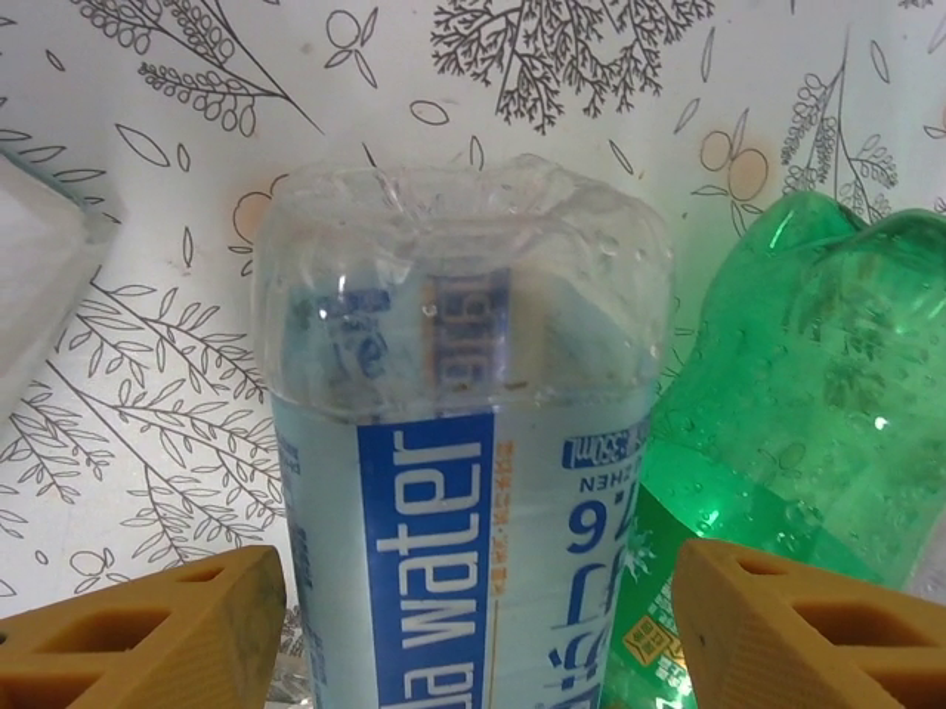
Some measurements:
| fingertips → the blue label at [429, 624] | 0.5 inches |
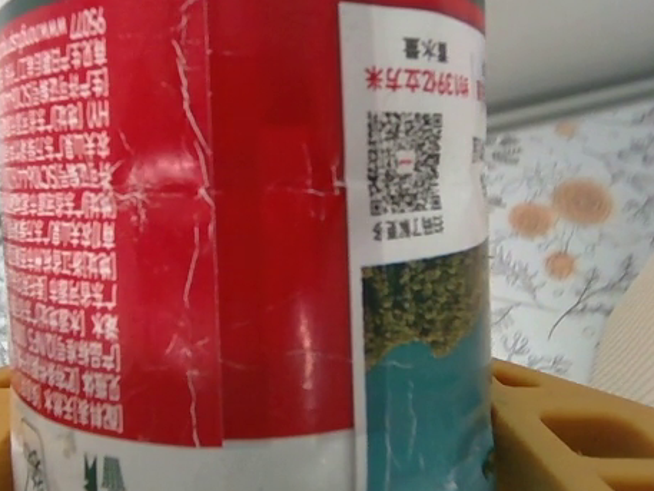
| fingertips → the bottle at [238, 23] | 2.5 inches |
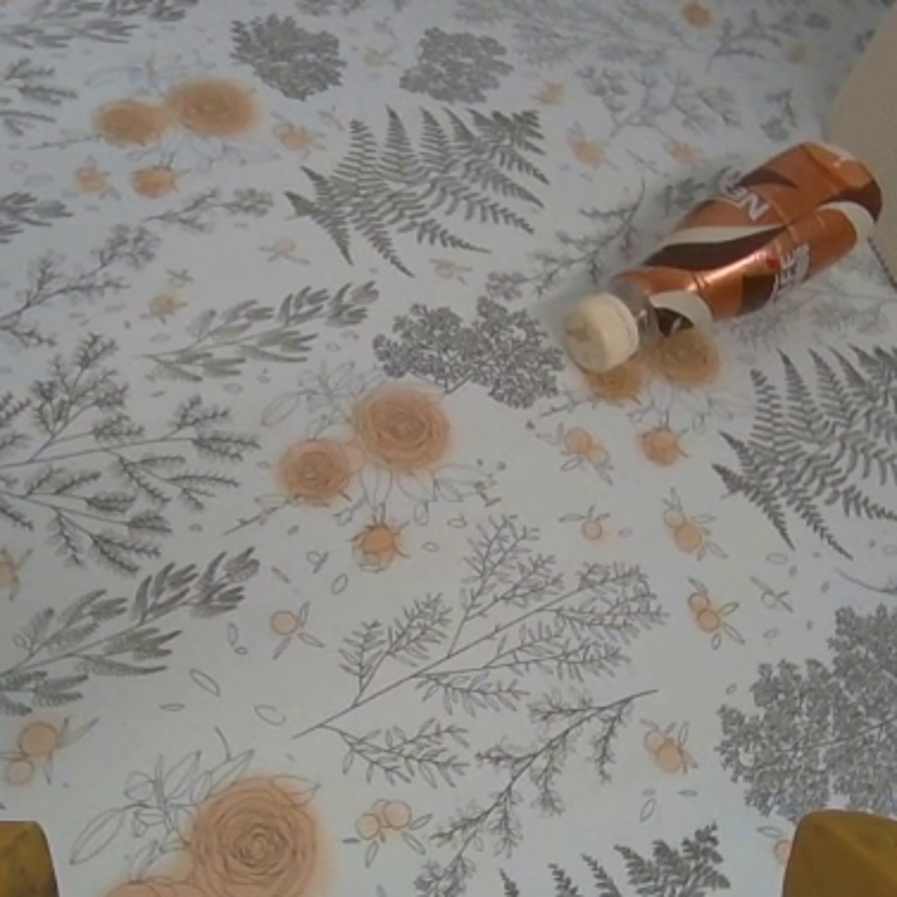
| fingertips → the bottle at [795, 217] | 15.8 inches |
